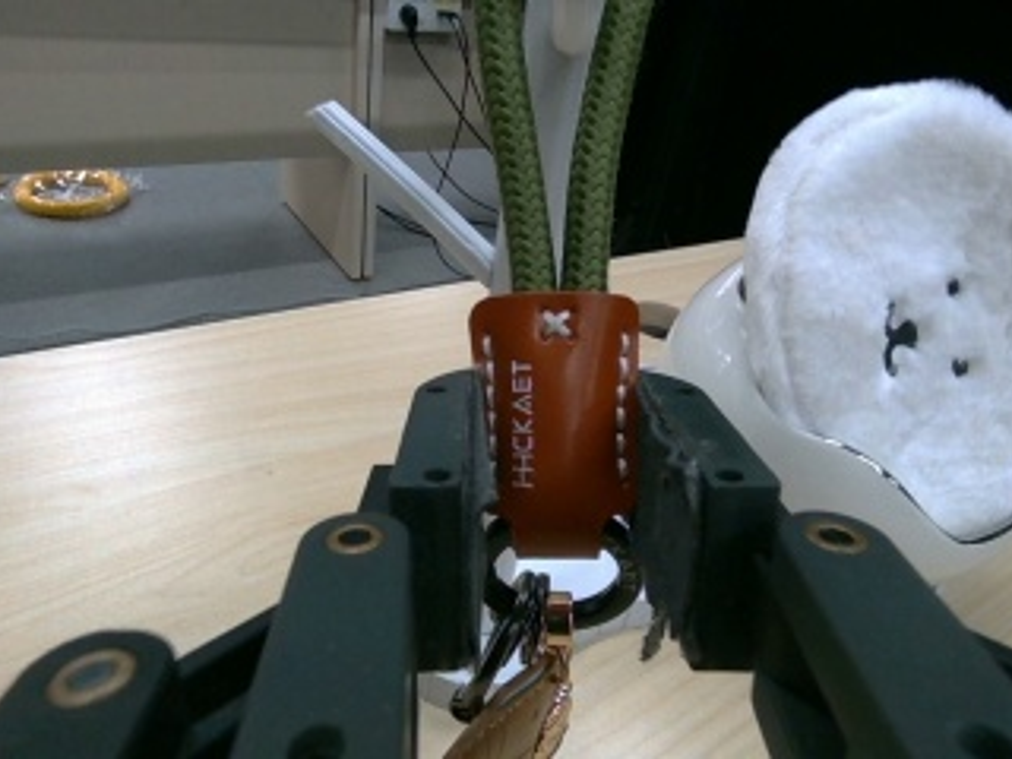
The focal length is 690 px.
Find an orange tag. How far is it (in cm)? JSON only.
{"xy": [551, 339], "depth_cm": 9.6}
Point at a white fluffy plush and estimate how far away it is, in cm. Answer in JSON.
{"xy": [937, 216], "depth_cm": 21.3}
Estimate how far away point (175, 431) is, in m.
0.290
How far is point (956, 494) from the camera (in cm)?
21.1
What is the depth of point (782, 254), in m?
0.201
